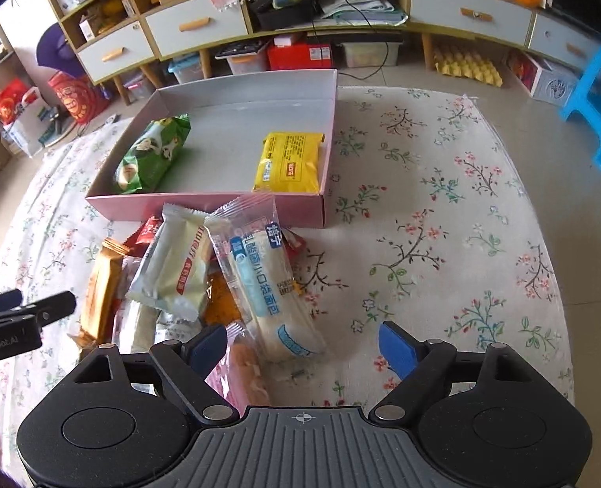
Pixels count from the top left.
[request] Let me know the depth of the gold bar at (101, 287). I need it in mm. No need to be exact. Digits only.
[reply] 207
[request] Which of the green chip bag at (152, 158) and the floral cloth at (441, 221) is the camera farther from?
[reply] green chip bag
[request] Camera-to-point at (214, 229) range in mm? No need to be exact. Digits only.
[reply] 190
[request] Calculate the distance from the floral cloth at (441, 221) to the pink box at (166, 199). I need it in mm. No need to be exact. Digits only.
[reply] 231
[request] Can you measure the yellow packet at (290, 161) to the gold bar at (101, 287) in mm? No need to be exact. Digits only.
[reply] 198
[request] What's the z-distance of the pink box at (166, 199) from the camera in mm? No need to be exact. Digits only.
[reply] 225
[request] I'd like to know which is nearer the camera: the yellow packet at (290, 161) or the point at (274, 331).
[reply] point at (274, 331)
[request] Depth estimate for the white packet at (176, 268), please. I need it in mm. No need to be exact. Digits only.
[reply] 202
